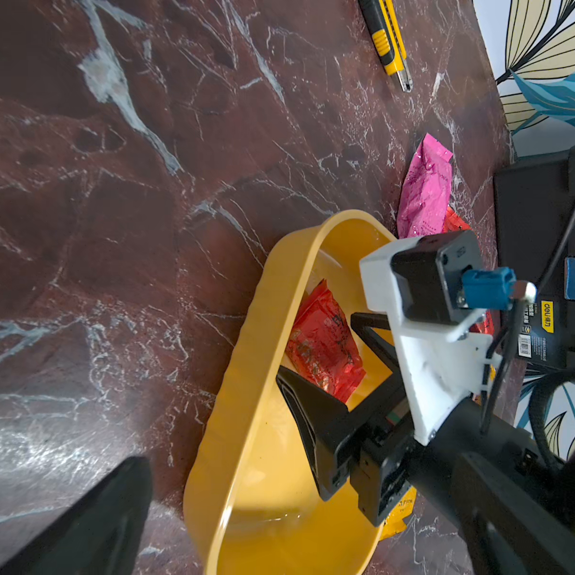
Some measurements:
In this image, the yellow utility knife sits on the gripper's right.
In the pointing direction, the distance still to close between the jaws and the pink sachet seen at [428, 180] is 29.2 centimetres.
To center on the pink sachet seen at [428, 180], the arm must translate right.
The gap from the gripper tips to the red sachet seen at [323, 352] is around 15.6 centimetres.
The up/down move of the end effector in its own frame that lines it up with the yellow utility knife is 15.1 centimetres up.
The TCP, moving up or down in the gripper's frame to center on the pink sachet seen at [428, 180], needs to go 2.7 centimetres up.
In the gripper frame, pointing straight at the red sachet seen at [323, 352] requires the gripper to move down.
